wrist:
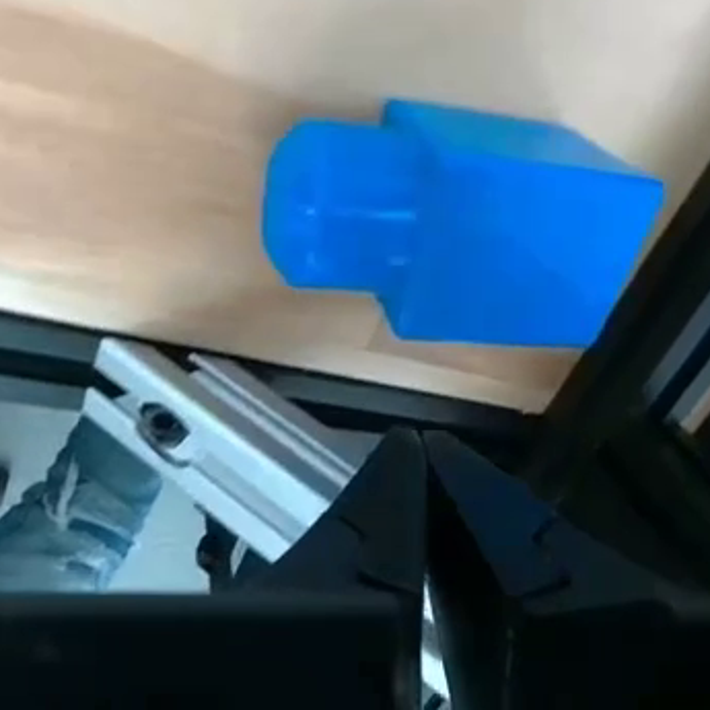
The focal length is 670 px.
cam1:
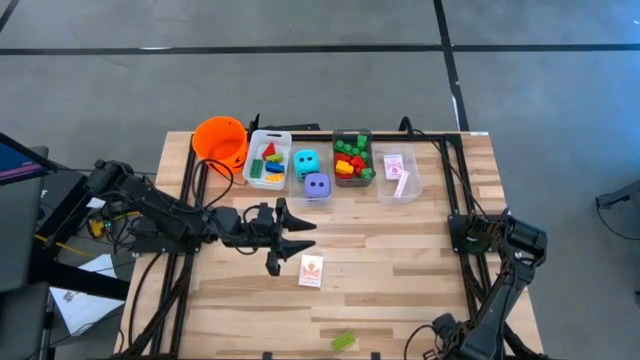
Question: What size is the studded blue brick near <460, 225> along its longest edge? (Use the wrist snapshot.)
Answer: Approximately 6.5 cm.

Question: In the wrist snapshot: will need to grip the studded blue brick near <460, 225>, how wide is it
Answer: Just about 4.0 cm.

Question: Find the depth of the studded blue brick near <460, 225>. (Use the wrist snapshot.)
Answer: About 10.6 cm.

